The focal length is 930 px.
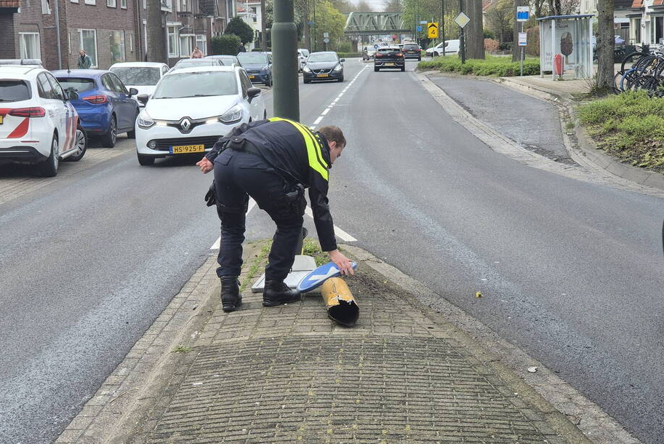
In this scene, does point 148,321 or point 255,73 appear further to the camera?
point 255,73

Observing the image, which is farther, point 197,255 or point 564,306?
point 197,255

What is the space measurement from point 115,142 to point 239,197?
15.2 metres

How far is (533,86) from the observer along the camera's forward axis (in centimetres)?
3138

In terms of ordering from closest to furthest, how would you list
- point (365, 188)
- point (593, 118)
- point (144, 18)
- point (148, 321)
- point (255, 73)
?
point (148, 321) < point (365, 188) < point (593, 118) < point (255, 73) < point (144, 18)

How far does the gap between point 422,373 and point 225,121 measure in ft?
37.6

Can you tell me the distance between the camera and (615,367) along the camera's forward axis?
18.1ft

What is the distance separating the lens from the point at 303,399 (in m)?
4.40

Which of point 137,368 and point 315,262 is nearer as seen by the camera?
point 137,368

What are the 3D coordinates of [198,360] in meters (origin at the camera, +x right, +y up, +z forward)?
(-0.74, -0.77, 5.16)

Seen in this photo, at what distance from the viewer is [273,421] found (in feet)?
13.6

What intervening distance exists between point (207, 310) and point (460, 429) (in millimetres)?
2626

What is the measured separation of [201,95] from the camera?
16.8 meters

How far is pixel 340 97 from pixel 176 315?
29086 mm

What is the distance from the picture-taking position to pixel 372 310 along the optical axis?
19.9 ft

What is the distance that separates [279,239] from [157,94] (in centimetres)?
1147

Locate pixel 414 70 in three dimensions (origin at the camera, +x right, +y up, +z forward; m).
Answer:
(5.29, 9.71, 59.89)

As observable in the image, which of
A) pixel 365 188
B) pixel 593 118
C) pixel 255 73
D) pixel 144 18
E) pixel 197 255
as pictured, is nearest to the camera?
pixel 197 255

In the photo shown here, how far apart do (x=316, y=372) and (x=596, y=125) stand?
15.1 meters

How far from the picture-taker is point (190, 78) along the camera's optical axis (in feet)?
57.0

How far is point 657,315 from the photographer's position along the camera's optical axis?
21.8 feet

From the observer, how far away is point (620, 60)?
5052 centimetres

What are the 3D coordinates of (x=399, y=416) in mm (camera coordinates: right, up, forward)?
(307, -882, 4234)
